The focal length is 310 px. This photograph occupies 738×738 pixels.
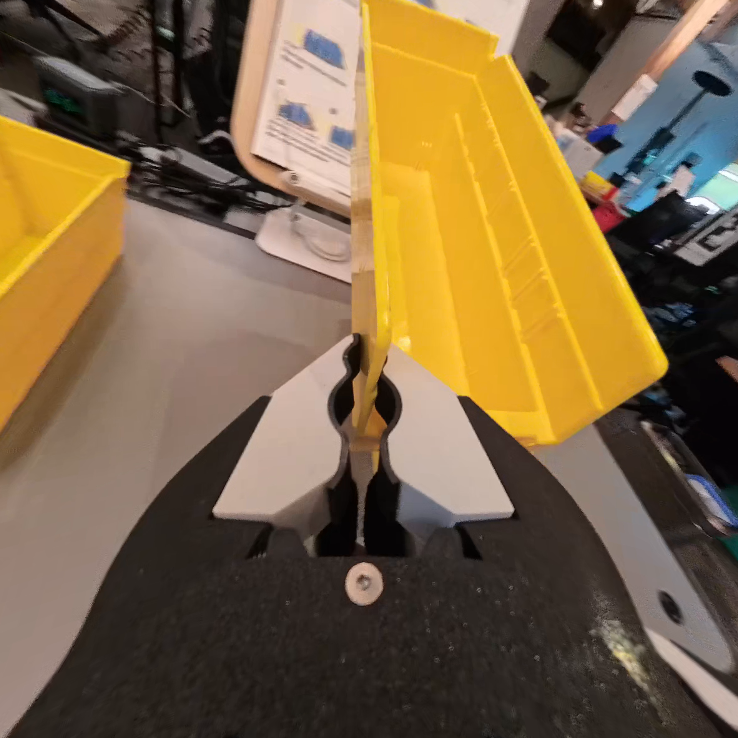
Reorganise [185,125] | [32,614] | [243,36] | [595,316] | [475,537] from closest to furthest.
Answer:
[475,537] → [595,316] → [32,614] → [243,36] → [185,125]

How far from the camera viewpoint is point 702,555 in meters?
1.51

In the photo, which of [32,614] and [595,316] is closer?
[595,316]

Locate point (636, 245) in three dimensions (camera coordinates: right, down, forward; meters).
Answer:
(2.028, -0.939, 2.345)

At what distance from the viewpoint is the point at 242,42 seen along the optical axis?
4.114ft

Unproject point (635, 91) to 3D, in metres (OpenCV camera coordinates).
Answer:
(3.563, -3.717, 4.145)

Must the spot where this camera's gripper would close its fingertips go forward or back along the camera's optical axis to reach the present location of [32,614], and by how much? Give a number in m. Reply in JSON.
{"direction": "forward", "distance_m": 0.028}

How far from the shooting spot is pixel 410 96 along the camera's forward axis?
0.838 feet

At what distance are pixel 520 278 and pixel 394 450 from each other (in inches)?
6.06

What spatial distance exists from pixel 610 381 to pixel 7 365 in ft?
1.16

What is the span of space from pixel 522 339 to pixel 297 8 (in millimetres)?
437

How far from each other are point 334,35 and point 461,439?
487mm

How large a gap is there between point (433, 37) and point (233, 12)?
1584 mm

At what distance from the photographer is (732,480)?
1.25 m

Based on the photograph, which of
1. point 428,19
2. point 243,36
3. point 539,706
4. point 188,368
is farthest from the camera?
point 243,36

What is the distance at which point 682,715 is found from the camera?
0.04m

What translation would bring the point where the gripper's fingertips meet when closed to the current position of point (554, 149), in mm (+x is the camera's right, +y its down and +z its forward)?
(110, -116, 31)

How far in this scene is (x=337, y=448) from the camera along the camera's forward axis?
78 millimetres

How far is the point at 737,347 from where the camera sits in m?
1.41

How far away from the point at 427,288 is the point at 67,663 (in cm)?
23.7

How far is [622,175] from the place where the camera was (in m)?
4.76

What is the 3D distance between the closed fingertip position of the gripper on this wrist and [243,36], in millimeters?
1783

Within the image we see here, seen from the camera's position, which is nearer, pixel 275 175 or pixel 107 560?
pixel 107 560

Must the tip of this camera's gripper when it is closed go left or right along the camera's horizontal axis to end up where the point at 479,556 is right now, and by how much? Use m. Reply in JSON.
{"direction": "right", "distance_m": 0.021}

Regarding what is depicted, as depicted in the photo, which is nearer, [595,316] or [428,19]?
[595,316]

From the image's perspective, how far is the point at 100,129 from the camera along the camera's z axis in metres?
0.43

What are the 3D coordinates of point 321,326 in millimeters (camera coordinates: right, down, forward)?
(-66, -60, 437)
